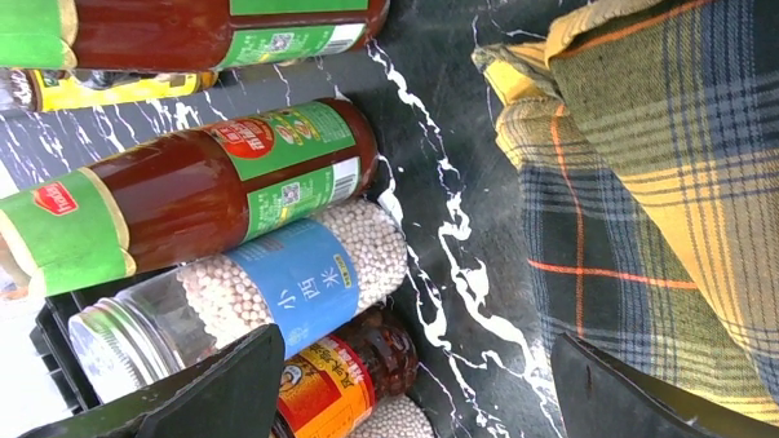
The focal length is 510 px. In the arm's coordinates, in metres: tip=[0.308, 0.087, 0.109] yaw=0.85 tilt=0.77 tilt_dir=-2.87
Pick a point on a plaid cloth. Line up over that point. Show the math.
Plaid cloth: pixel (662, 128)
Where the gripper would land: (532, 258)
Error right in the picture: about 0.044 m
Error up in the picture: about 0.060 m
Picture right, in the arm's axes = (cos(yaw), sin(yaw)) = (cos(0.85), sin(0.85)) = (0.660, 0.751)
Picture up, in the arm's axes = (-sin(yaw), cos(yaw)) = (-0.751, 0.660)
Move = error right * picture right + error up * picture up = 0.044 * (0.660, 0.751) + 0.060 * (-0.751, 0.660) = (-0.016, 0.073) m
Goal = tip + move = (0.308, 0.087) + (-0.016, 0.073) = (0.292, 0.160) m
Length of the move = sqrt((-0.016)^2 + 0.073^2) = 0.075 m
Lined up to begin with (within 0.02 m)? 0.075 >= 0.02, so no
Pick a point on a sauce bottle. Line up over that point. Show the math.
Sauce bottle: pixel (187, 194)
Where the gripper would land: (532, 258)
Error right in the picture: about -0.102 m
Error up in the picture: about 0.028 m
Picture right, in the arm's axes = (cos(yaw), sin(yaw)) = (cos(0.85), sin(0.85)) = (0.660, 0.751)
Picture up, in the arm's axes = (-sin(yaw), cos(yaw)) = (-0.751, 0.660)
Move = error right * picture right + error up * picture up = -0.102 * (0.660, 0.751) + 0.028 * (-0.751, 0.660) = (-0.088, -0.058) m
Goal = tip + move = (0.308, 0.087) + (-0.088, -0.058) = (0.220, 0.029) m
Length of the move = sqrt((-0.088)^2 + (-0.058)^2) = 0.105 m
Lined up to begin with (within 0.02 m)? 0.105 >= 0.02, so no
